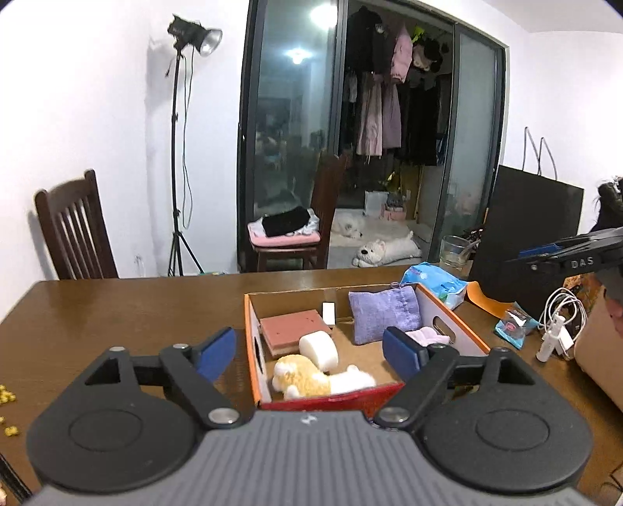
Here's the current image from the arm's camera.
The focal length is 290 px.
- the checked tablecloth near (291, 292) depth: can't see any checked tablecloth
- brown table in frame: yes
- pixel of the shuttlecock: no shuttlecock in this image
